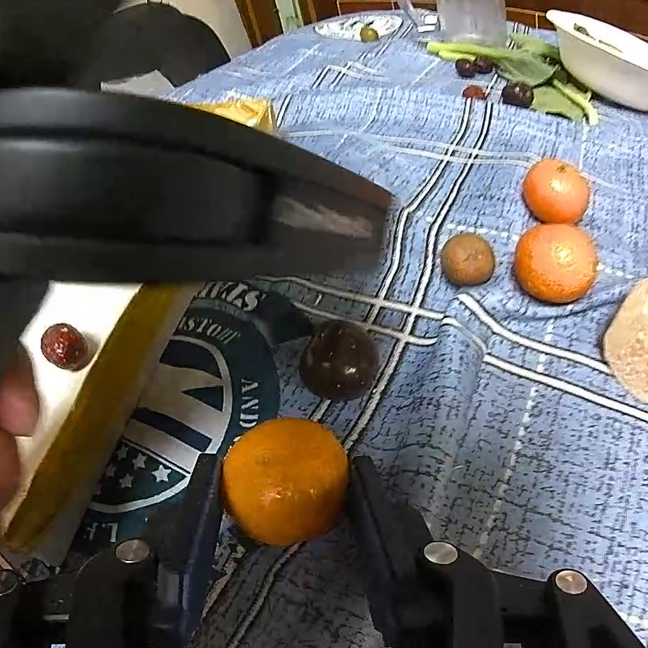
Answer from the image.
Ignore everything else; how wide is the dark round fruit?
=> 2.6 centimeters
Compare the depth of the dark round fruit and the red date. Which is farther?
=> The red date
